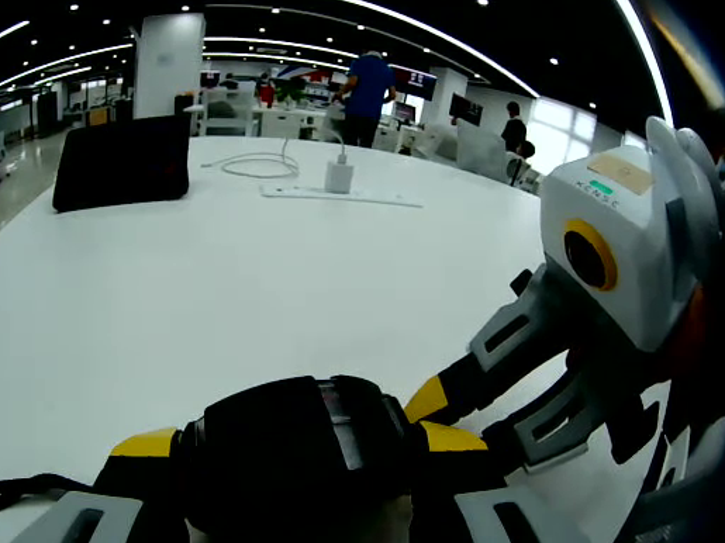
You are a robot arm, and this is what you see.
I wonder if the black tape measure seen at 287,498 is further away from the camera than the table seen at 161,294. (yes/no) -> No
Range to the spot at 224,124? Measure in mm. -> 2378 mm
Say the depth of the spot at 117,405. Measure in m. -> 0.119 m
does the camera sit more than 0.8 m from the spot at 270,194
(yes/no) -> No
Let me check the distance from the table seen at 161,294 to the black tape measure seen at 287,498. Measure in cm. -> 21.2 cm
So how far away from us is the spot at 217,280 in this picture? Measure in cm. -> 24.1 cm
